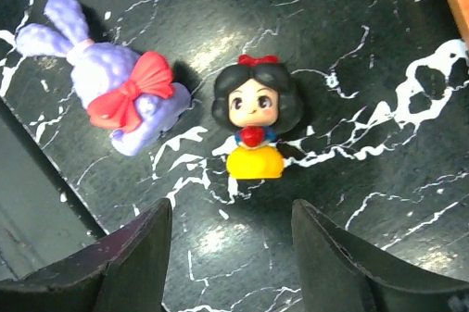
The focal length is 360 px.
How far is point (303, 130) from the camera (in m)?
0.176
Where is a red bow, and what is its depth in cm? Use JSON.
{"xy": [111, 111], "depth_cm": 15.6}
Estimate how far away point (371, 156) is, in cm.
17.1
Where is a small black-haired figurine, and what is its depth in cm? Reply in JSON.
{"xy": [257, 102], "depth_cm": 15.0}
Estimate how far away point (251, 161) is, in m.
0.151
